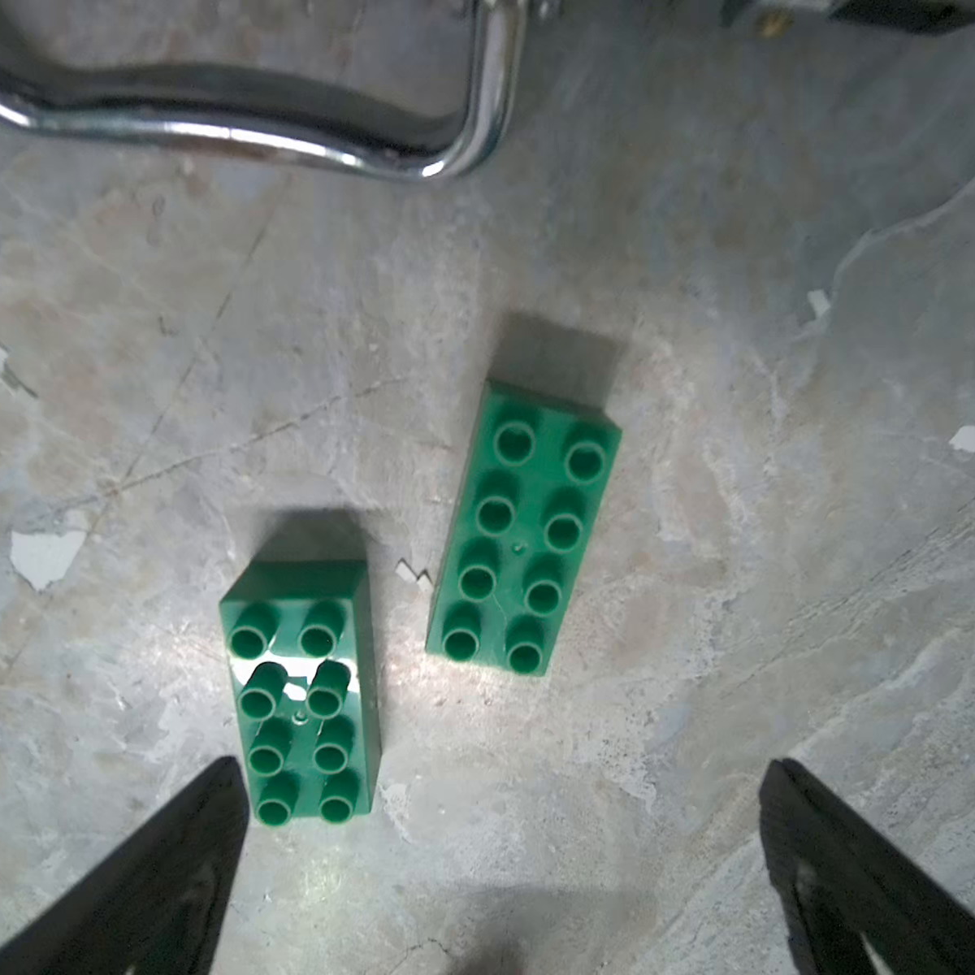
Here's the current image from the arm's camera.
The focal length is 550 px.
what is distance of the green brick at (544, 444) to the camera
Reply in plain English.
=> Depth: 124 millimetres.
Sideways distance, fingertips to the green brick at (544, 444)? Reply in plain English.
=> From here, 10 millimetres to the right.
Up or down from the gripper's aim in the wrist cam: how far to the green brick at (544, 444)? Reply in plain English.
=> It's 39 millimetres up.
